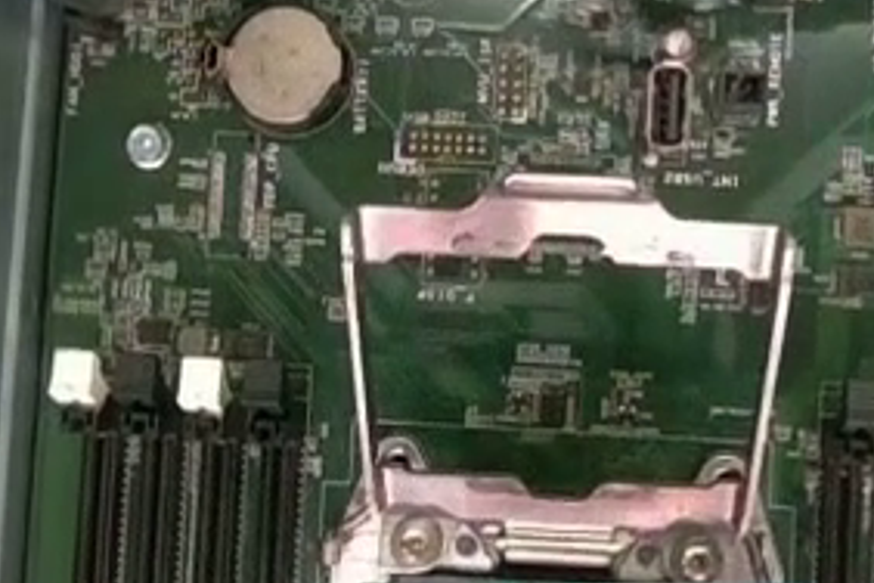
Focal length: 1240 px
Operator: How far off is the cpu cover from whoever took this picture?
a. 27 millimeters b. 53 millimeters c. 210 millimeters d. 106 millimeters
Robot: c.
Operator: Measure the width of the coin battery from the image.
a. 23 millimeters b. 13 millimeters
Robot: a.
